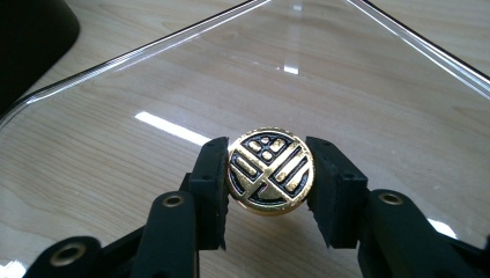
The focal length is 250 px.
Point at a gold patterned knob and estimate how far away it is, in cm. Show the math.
Location: (271, 170)
Opposite edges: (271, 127), (271, 214)
Apparent size = 214 − 127 = 87 px
Physical size ≈ 3.1 cm
Depth = focal length × physical size ÷ apparent size = 250 × 3.1 ÷ 87 = 8.9 cm
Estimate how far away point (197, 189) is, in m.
0.072
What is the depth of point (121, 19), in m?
0.220
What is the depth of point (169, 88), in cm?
17.7
